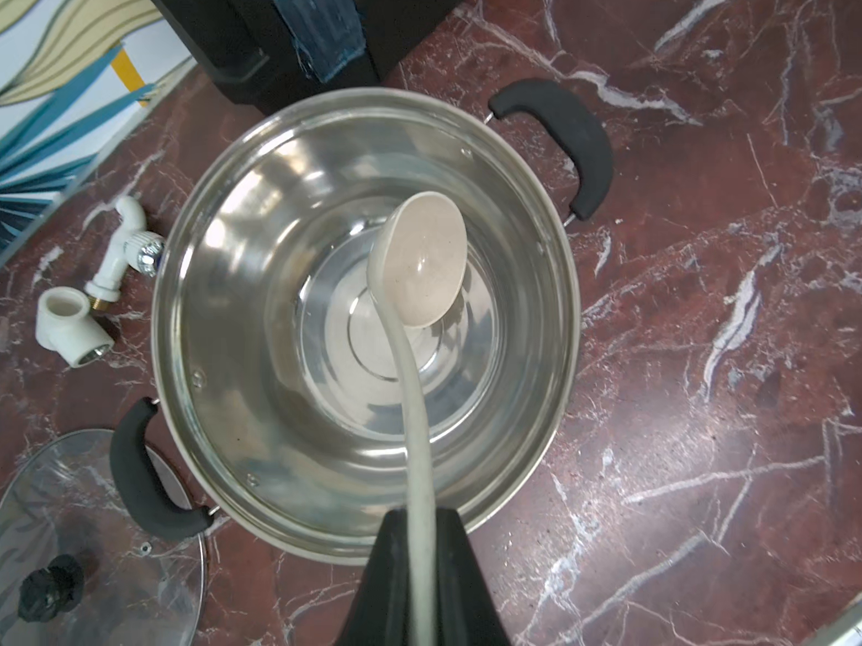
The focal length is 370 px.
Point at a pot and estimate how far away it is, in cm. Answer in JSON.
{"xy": [274, 368], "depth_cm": 30.0}
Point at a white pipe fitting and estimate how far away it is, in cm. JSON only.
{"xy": [68, 332], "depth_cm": 33.9}
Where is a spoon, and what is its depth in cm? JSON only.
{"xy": [418, 256], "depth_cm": 25.9}
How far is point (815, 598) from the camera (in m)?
0.266
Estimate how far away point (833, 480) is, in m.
0.271
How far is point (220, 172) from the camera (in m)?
0.240
